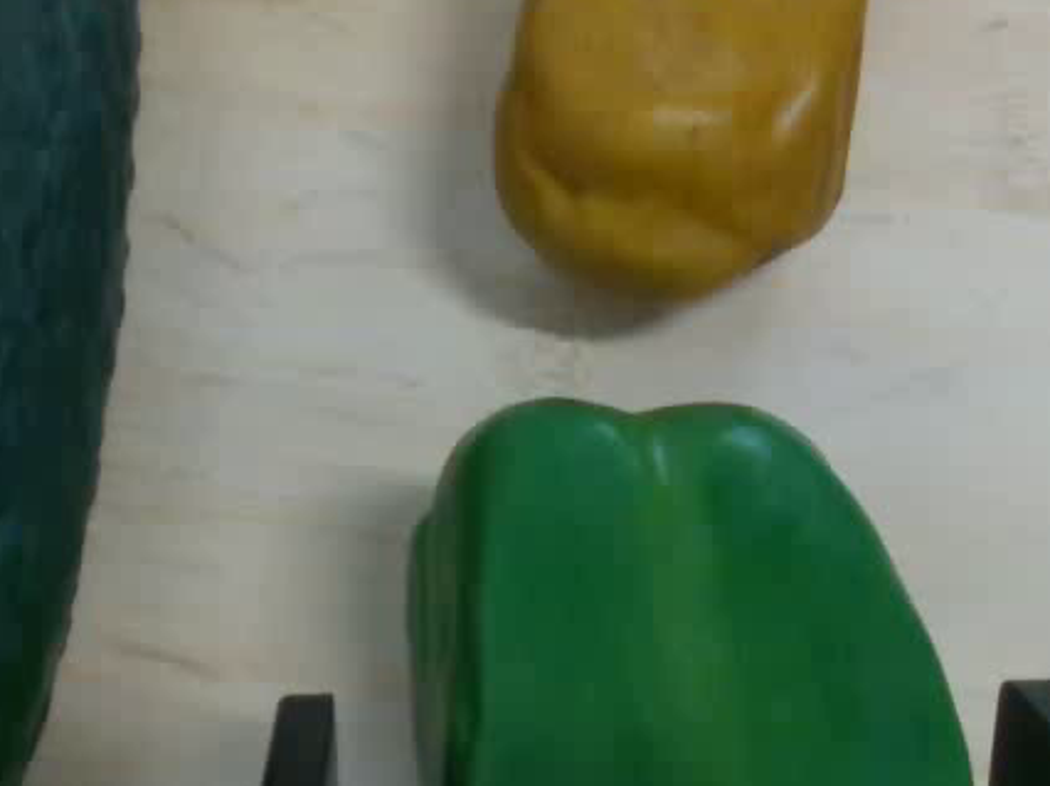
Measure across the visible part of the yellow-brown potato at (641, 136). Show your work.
Physical size ~ 5.2 cm
Endpoints: (496, 136), (849, 136)
Apparent size = 849 - 496 = 353 px
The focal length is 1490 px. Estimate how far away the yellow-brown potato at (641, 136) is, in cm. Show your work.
Depth = focal length * physical size / apparent size = 1490 * 5.2 / 353 = 21.9 cm
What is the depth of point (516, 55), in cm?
22.3
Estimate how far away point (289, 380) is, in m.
0.248
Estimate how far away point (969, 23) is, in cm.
25.9
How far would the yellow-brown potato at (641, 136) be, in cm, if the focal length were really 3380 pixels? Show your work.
Depth = focal length * physical size / apparent size = 3380 * 5.2 / 353 = 49.8 cm
